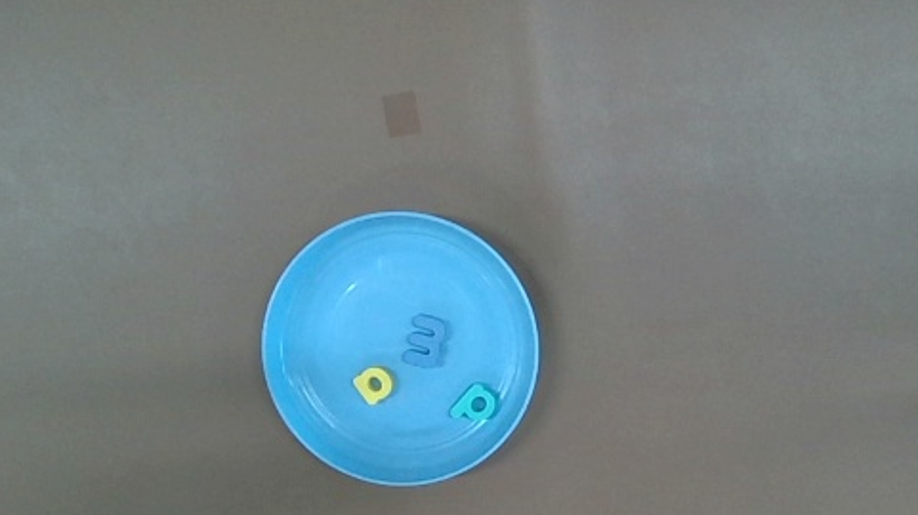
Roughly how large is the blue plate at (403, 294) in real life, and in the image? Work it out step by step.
True size ≈ 19.5 cm
Opposite edges: (264, 348), (537, 348)
Apparent size = 537 - 264 = 273 px
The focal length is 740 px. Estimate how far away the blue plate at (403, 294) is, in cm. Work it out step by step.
Distance = focal length · true size / apparent size = 740 · 19.5 / 273 = 52.9 cm
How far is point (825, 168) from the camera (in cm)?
53.0
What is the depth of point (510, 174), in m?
0.535
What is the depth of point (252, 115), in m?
0.534
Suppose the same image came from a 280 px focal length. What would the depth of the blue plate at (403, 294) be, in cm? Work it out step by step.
Distance = focal length · true size / apparent size = 280 · 19.5 / 273 = 20.0 cm
